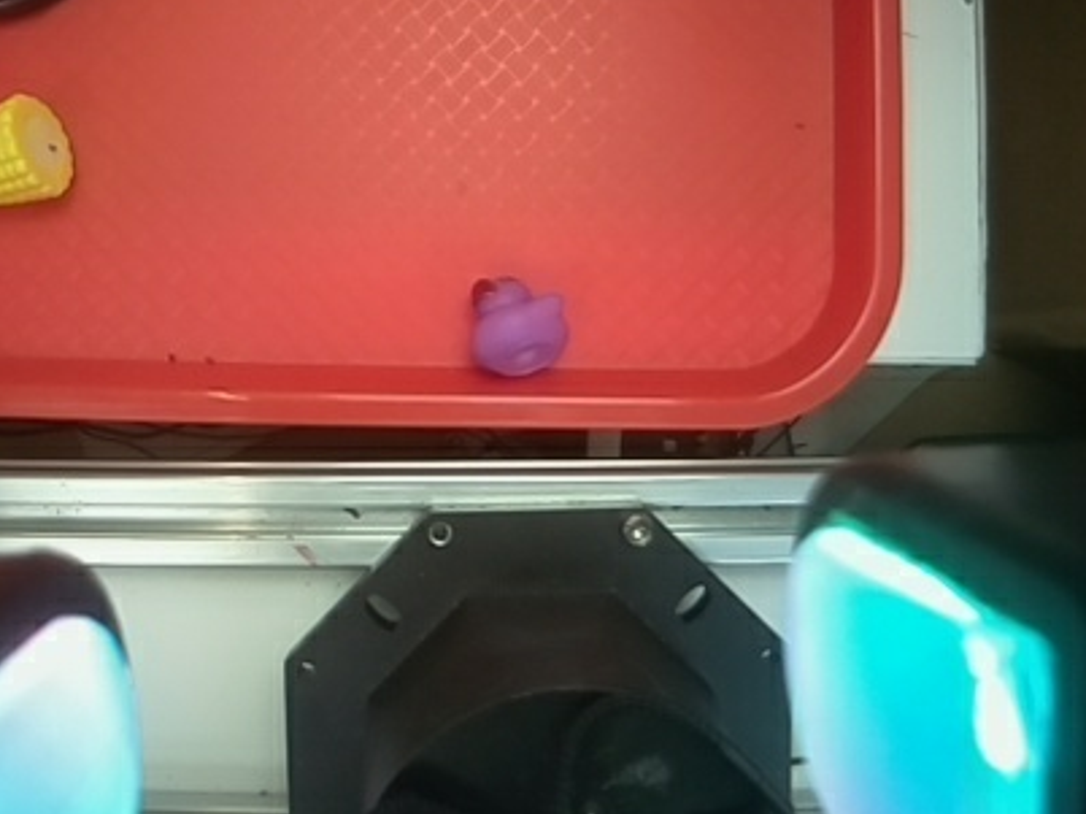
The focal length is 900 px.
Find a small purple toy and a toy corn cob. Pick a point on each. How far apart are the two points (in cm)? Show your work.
Small purple toy: at (517, 328), depth ≈ 27.1 cm
Toy corn cob: at (4, 150), depth ≈ 26.2 cm
Offset in the image plane ≈ 16.3 cm
Depth offset = 27.1 − 26.2 = 0.9 cm
Straight-line distance = √(offset in the image plane² + depth offset²) = √(16.3² + 0.9²) = 16.3 cm
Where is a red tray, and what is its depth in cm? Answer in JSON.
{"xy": [322, 369], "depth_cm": 28.8}
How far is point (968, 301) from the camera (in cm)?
29.7
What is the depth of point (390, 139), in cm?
29.3
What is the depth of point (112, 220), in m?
0.290
